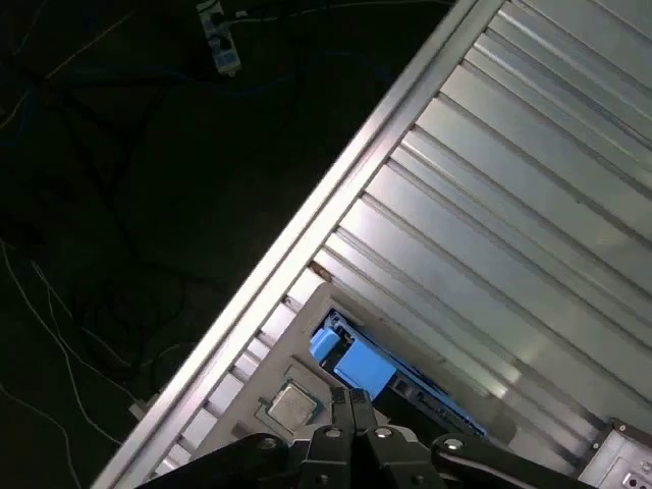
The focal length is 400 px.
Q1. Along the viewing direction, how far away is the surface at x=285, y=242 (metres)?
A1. Approximately 0.372 metres.

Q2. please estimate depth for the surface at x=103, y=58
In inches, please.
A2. Approximately 48.8 inches.

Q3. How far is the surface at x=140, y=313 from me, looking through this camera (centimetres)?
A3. Approximately 121.1 centimetres.

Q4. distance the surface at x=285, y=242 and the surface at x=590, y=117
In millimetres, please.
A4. Approximately 310 millimetres.

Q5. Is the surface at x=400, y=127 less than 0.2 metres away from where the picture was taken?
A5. No.

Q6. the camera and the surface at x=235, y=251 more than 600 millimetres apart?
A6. Yes.

